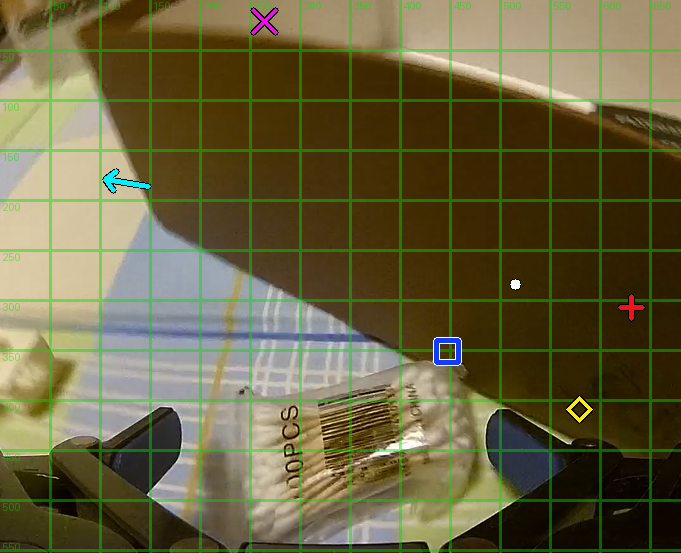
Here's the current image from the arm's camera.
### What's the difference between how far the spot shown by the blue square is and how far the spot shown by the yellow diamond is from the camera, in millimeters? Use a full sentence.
From the camera, the spot shown by the blue square is more distant than the spot shown by the yellow diamond by 23mm.

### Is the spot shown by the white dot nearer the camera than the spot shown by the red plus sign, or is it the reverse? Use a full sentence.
In the depth comparison of the spot shown by the white dot and the spot shown by the red plus sign, the closer one is the spot shown by the red plus sign.

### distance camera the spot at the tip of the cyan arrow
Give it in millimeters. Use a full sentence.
The estimated depth of the spot at the tip of the cyan arrow from the camera is 284mm.

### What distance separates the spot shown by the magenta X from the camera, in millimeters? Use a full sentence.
The spot shown by the magenta X appears at a camera distance of 241mm.

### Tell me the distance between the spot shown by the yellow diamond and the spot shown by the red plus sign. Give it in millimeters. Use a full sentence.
The distance separating the spot shown by the yellow diamond and the spot shown by the red plus sign is roughly 56mm.

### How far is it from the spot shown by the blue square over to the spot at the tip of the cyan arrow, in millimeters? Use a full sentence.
Going straight from the spot shown by the blue square to the spot at the tip of the cyan arrow covers 246mm.

